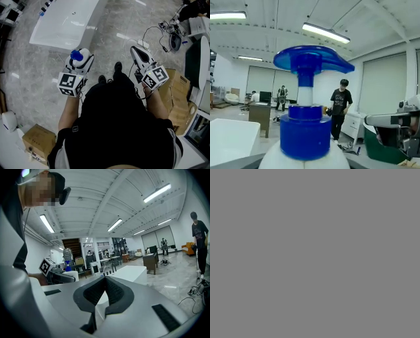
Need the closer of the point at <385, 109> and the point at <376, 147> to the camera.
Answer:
The point at <376, 147>.
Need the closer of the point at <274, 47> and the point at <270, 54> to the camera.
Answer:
The point at <274, 47>.
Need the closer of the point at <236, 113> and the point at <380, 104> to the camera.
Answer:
The point at <380, 104>.
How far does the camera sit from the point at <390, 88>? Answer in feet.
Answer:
8.2 feet.
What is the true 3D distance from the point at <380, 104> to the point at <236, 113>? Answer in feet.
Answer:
17.2 feet.
